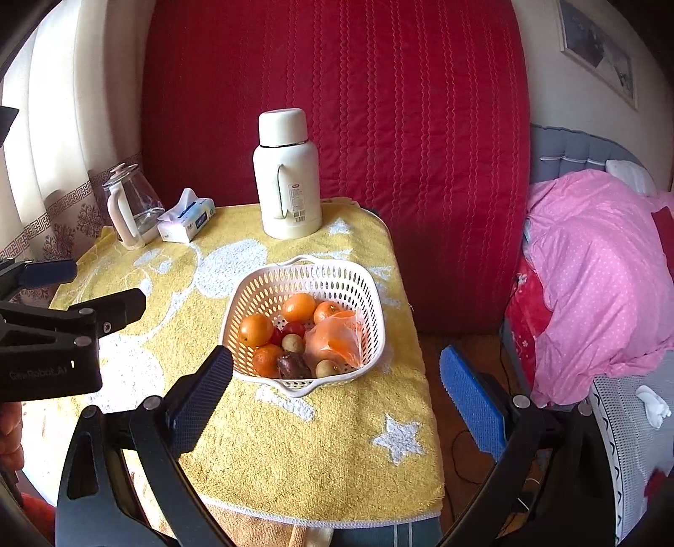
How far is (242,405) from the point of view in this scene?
0.821ft

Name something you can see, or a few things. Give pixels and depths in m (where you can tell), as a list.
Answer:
- white perforated basket (261,290): 0.331 m
- white thermos jug (287,175): 0.416 m
- glass kettle (131,206)
- red fruit (294,327): 0.309 m
- tissue pack (188,217): 0.497 m
- dark purple fruit (293,365): 0.240 m

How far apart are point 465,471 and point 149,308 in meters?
1.075

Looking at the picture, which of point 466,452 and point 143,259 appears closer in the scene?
point 143,259

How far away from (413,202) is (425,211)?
56 millimetres

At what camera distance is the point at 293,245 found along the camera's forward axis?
471 mm

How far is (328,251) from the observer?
46.3 centimetres

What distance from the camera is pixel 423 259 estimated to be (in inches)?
39.24

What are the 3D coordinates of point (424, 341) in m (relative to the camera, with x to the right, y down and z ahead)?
(0.419, 0.305, 1.118)

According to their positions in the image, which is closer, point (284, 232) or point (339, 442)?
point (339, 442)

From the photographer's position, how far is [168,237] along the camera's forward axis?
503mm

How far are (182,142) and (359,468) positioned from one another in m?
1.237

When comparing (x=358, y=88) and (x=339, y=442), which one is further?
(x=358, y=88)

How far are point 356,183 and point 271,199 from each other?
547 millimetres

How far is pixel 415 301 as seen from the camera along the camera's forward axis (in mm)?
1082

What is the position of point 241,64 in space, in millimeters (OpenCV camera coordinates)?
(-366, -836, 719)

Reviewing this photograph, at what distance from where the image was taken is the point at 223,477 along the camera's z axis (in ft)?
0.597

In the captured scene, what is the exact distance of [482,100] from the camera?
708 mm
